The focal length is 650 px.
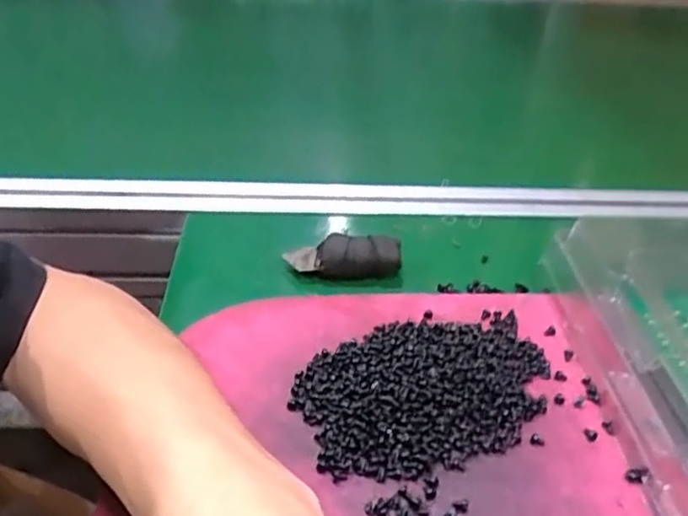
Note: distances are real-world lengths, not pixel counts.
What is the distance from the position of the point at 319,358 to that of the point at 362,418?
4.5 cm

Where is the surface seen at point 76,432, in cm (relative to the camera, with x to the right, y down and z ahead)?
(-10.2, 6.7, 24.8)

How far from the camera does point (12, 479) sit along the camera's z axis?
2.838ft

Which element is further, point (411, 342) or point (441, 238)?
point (441, 238)

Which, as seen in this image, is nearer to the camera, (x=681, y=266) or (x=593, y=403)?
(x=593, y=403)

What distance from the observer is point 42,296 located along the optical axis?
1.036ft

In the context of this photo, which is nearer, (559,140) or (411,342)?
(411,342)

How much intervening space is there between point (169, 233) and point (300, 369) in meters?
0.19

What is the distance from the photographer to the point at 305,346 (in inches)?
13.44

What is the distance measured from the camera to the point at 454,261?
1.408 ft

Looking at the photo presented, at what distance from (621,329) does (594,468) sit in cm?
8.1

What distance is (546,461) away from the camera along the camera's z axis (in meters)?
0.30

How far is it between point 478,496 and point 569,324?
0.13m

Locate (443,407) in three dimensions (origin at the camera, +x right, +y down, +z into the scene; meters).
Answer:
(0.047, 0.071, 0.306)

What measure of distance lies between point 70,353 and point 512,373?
21.0 cm

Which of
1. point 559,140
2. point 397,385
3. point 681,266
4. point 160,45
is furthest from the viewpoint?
point 160,45

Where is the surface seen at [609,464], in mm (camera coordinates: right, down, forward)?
(122, 95, 297)

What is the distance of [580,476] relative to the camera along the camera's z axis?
292 mm

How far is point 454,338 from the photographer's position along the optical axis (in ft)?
1.11

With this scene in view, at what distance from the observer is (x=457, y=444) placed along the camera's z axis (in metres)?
0.30

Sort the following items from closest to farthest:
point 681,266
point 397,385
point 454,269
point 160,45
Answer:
point 397,385, point 681,266, point 454,269, point 160,45

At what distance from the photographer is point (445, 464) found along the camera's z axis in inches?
11.42

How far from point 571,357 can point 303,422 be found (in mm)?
149
